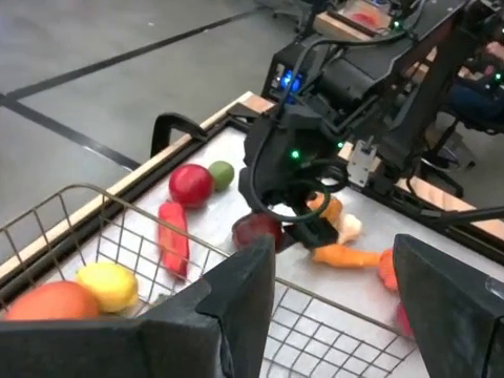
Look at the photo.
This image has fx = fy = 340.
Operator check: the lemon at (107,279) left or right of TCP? For alignment with the lemon at (107,279), the direction of travel is left.
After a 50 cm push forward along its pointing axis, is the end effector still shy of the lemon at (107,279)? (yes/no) no
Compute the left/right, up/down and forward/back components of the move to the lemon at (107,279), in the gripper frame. In gripper coordinates, the offset from the fingertips to the lemon at (107,279) is 23.0 cm left, 16.5 cm down and 22.4 cm forward.
